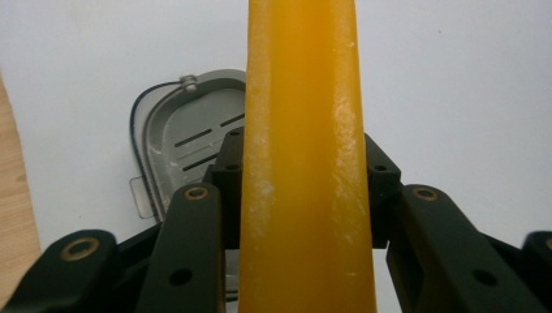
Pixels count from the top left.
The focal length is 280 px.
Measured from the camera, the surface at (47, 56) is 202 millimeters away.
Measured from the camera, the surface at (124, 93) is 205 millimeters away.
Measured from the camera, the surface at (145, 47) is 216 millimeters away.
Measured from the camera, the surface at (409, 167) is 226 millimeters away.
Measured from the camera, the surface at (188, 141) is 175 millimeters away.
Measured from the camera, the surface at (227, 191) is 84 millimeters away.
